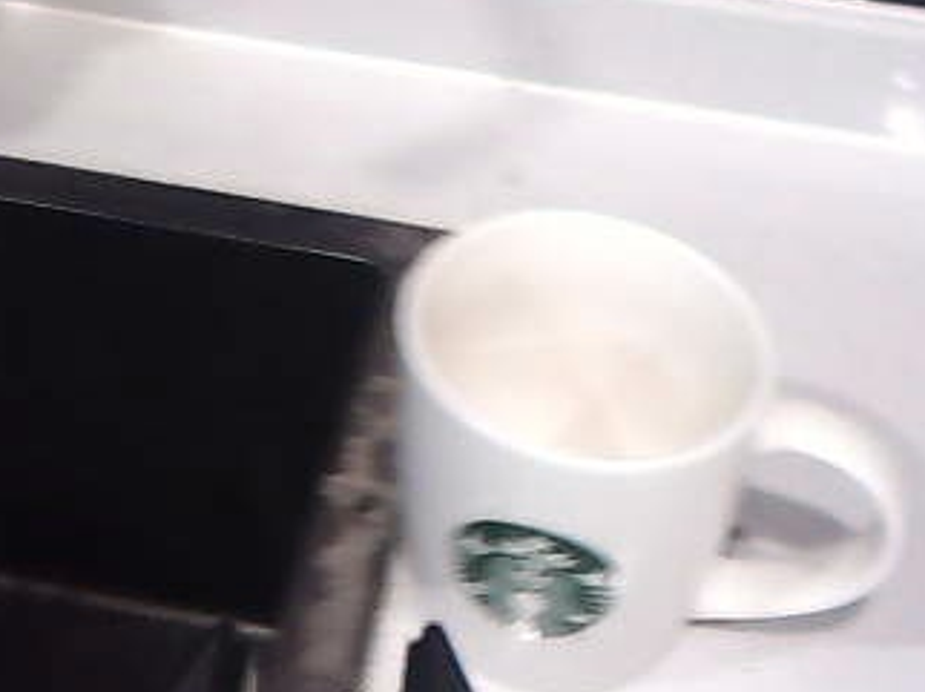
> I'd like to know the width of the mug.
0.10 m
> Give me the range from the camera to the handle seen at (745, 587).
0.34 m
> distance from the handle seen at (745, 587) to the mug seen at (650, 420)?
0.05 m
> Quick one: depth of the mug?
0.33 m
